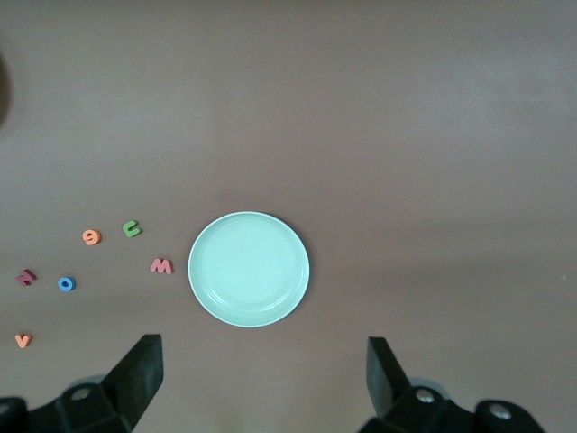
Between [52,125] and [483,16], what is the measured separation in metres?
0.69

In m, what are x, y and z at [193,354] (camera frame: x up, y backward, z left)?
(-0.245, -0.625, 0.175)

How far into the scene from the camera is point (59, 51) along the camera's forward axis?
536 millimetres

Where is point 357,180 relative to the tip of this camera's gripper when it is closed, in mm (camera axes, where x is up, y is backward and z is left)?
(120, -403, -119)

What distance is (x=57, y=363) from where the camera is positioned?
2.069 ft

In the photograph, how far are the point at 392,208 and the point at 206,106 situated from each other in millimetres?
341

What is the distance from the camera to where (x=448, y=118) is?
0.55 m

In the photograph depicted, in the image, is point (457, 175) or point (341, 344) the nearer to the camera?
point (457, 175)

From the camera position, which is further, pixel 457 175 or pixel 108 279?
pixel 108 279

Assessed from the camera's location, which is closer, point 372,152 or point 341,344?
point 372,152

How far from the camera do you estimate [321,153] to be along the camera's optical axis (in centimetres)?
56.1

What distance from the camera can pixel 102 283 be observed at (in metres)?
0.60

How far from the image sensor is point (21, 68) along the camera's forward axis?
541 millimetres

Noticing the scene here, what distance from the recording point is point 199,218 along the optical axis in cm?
58.2

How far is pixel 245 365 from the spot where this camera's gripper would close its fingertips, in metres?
0.51

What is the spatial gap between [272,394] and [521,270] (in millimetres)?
489

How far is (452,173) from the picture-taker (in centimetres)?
56.3

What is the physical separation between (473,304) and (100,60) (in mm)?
733

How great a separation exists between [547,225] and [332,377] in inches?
17.75

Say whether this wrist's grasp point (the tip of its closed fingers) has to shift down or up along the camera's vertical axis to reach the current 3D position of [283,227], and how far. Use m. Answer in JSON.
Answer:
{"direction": "up", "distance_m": 0.044}

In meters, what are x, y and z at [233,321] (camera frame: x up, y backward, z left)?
(-0.176, -0.593, 0.098)

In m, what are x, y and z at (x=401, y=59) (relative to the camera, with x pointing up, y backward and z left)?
(0.245, -0.534, -0.171)

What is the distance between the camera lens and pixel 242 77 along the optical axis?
0.54 metres

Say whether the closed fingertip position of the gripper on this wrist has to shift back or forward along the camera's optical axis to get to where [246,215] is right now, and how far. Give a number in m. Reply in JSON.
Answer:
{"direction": "forward", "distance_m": 0.401}

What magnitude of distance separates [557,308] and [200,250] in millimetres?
620
